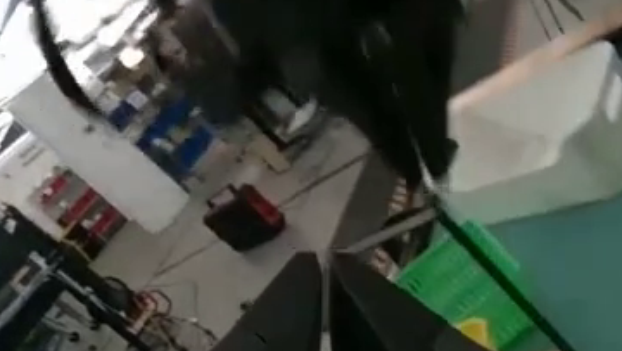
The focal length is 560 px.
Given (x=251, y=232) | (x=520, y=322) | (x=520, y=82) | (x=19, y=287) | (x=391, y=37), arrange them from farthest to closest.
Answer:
(x=251, y=232), (x=19, y=287), (x=520, y=82), (x=520, y=322), (x=391, y=37)

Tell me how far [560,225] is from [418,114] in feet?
1.062

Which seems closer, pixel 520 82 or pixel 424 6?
pixel 424 6

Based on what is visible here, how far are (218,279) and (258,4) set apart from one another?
355.0 centimetres

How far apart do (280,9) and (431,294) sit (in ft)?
1.339

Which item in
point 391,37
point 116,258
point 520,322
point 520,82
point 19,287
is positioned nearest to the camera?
point 391,37

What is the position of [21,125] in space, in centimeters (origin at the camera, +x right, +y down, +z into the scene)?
(-230.8, -40.0, 429.4)

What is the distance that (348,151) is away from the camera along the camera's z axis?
3.631m

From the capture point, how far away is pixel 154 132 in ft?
15.580

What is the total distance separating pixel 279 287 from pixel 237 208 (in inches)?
137.84

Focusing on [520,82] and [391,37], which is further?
[520,82]

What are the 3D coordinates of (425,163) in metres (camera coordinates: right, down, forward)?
(0.053, -0.006, 0.268)

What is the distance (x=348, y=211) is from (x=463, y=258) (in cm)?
245.1

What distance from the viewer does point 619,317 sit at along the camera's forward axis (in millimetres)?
410

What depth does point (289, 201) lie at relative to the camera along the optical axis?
3.781 meters

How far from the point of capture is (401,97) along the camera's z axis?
0.251 metres

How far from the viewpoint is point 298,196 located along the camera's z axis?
12.320ft

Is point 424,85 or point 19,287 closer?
point 424,85

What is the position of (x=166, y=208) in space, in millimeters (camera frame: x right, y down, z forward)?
(-1226, 277, 4664)

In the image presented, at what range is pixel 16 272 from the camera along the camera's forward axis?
2.888 m

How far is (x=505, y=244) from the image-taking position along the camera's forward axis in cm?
55.4

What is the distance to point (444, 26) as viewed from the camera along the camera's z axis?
247mm

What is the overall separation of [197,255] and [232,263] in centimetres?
61.3
